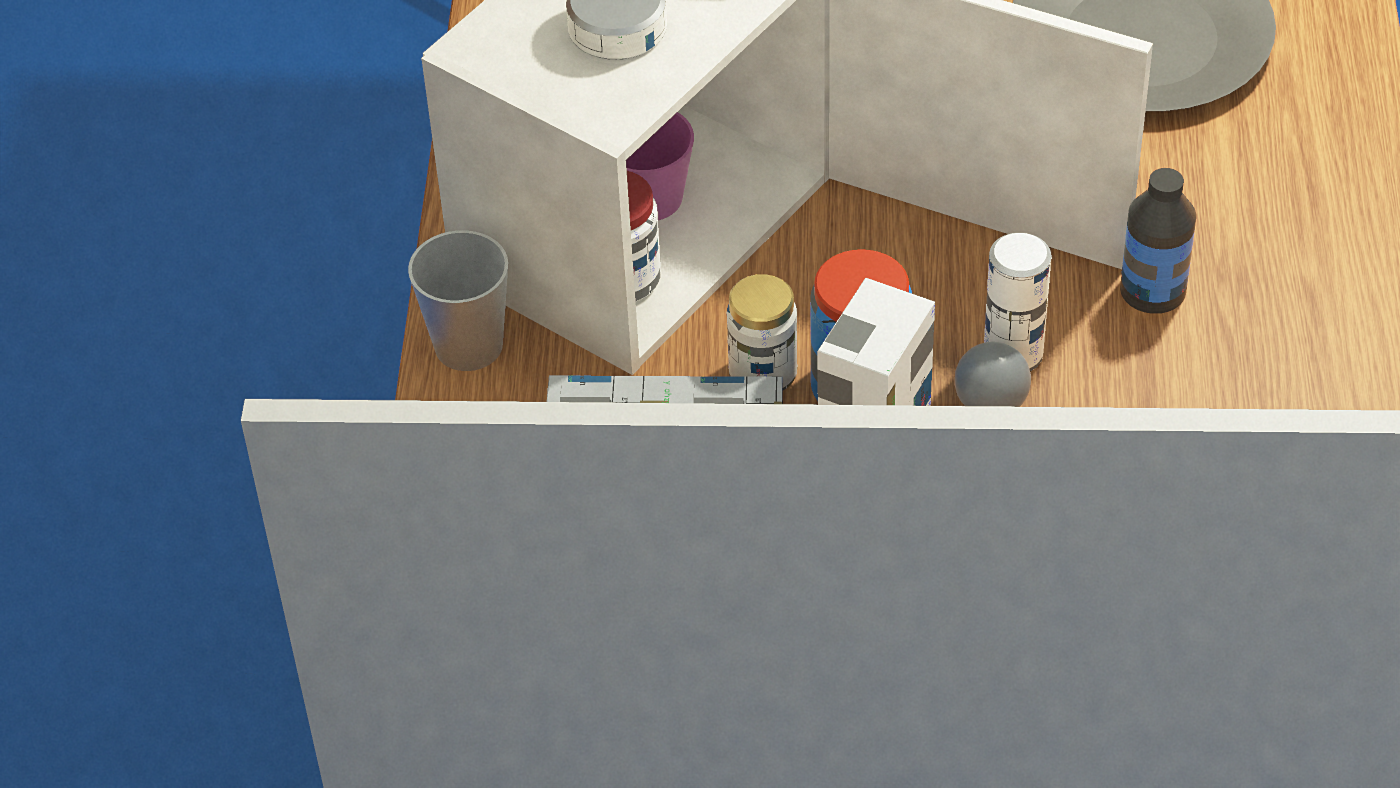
Q: Estimate, in the real 3D scene, the distance from the bottle at (1158, 245) to the jar at (762, 329). Report lengths in centimeters.
A: Roughly 36 cm
Q: please estimate depth for the jar at (762, 329)
Report lengths in centimeters.
A: Roughly 257 cm
Q: Can you tell how far the bottle at (1158, 245) is from the camera? Report lengths in centimeters.
A: Roughly 262 cm
Q: How far from the camera would you say the cup at (462, 296) is? Report lengths in centimeters.
A: Roughly 268 cm
Q: Where along the depth axis is the can at (1018, 294), counting from the camera? Report lengths in centimeters.
A: Roughly 256 cm
